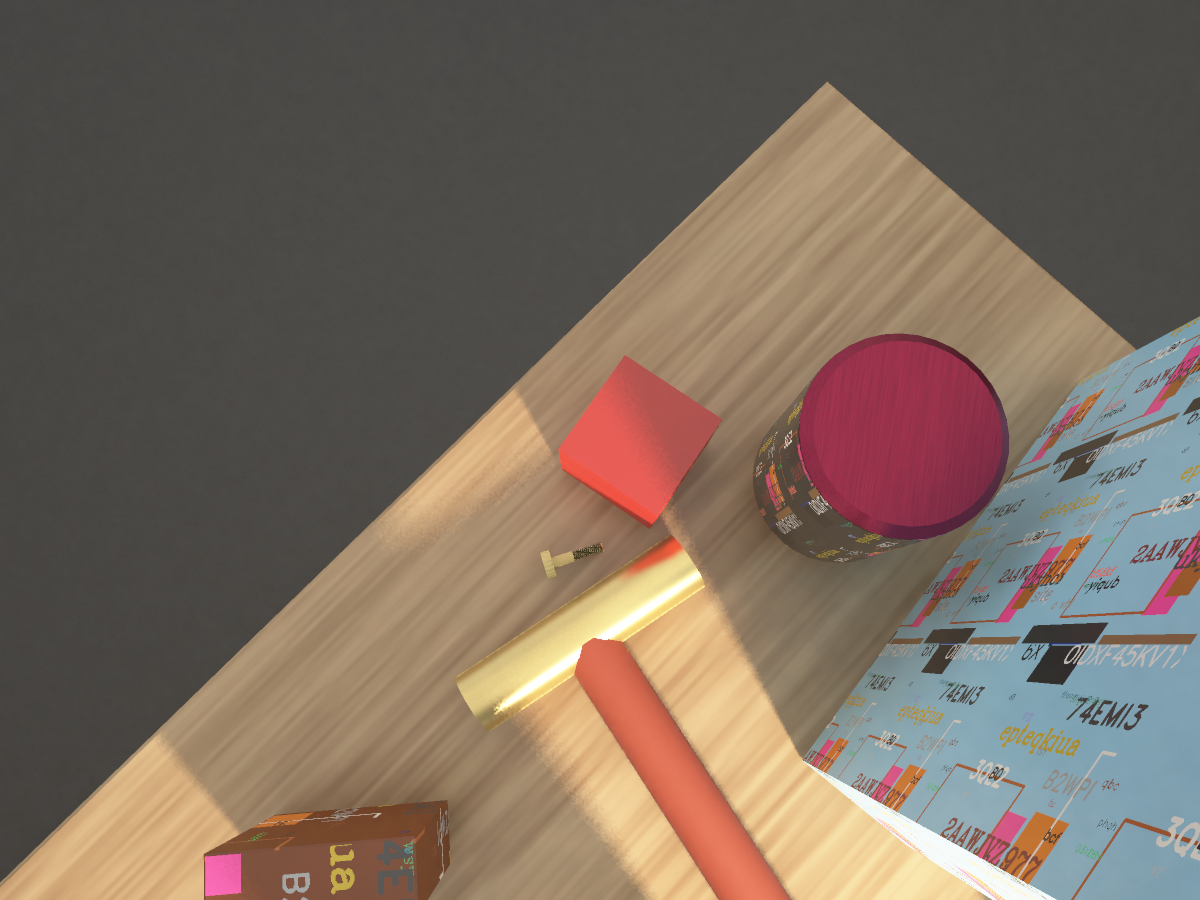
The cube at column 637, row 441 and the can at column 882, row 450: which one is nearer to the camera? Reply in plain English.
The can is in front.
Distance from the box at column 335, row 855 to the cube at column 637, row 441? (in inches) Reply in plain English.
About 7.5 in apart.
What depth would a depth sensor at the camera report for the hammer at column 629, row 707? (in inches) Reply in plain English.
It's 16.2 in away.
